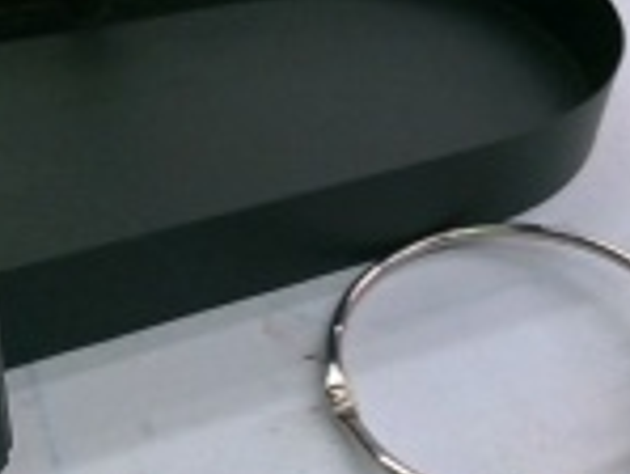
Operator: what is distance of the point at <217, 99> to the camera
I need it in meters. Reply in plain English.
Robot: In camera coordinates, the point at <217, 99> has a depth of 0.286m.
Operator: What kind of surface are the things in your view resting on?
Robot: A pale, whitish flat surface
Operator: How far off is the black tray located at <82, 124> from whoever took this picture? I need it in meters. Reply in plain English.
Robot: The black tray located at <82, 124> appears at a camera distance of 0.272m.
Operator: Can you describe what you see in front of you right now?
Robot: I see a dark, shallow tray with a rounded end running across the upper part of the view. A shiny metal ring with a small hinge or joint lies near it at the lower right, partly out of frame.
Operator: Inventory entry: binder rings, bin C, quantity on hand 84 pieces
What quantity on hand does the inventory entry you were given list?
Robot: 84 pieces
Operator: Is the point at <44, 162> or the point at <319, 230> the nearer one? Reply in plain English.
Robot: In the depth comparison of the point at <44, 162> and the point at <319, 230>, the closer one is the point at <319, 230>.
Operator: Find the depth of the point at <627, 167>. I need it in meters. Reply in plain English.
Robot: The depth of the point at <627, 167> is 0.273m.
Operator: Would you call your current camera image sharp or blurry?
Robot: Blurry
